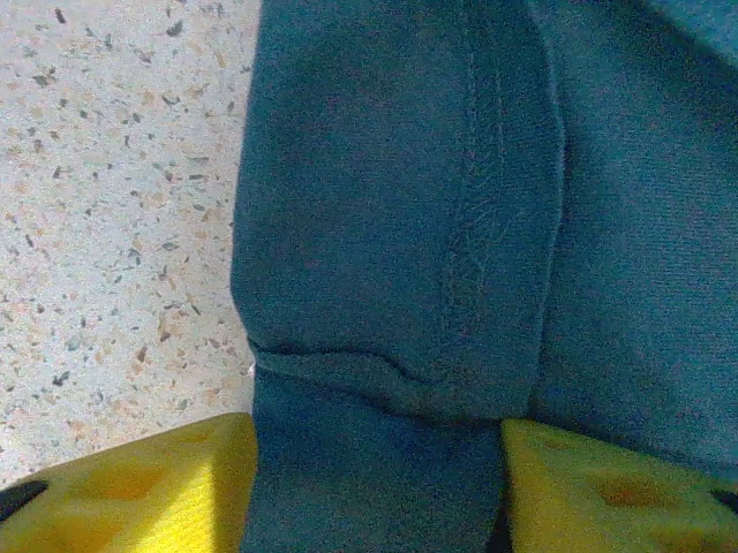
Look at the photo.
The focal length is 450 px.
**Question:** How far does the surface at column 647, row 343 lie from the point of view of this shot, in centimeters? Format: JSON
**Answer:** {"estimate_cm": 8.7}

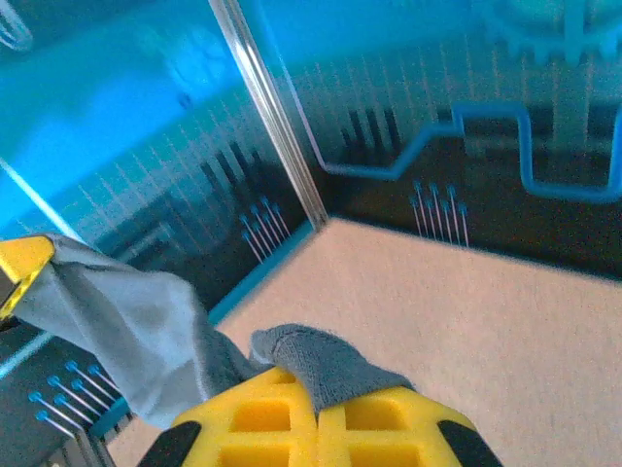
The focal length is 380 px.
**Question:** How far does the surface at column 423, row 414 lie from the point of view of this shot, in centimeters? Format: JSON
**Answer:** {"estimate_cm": 6.4}

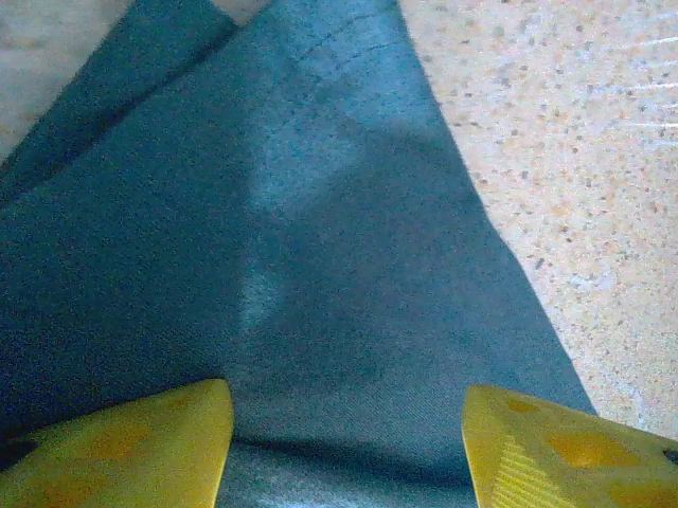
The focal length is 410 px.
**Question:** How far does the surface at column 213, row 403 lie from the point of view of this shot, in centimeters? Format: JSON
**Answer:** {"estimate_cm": 8.3}

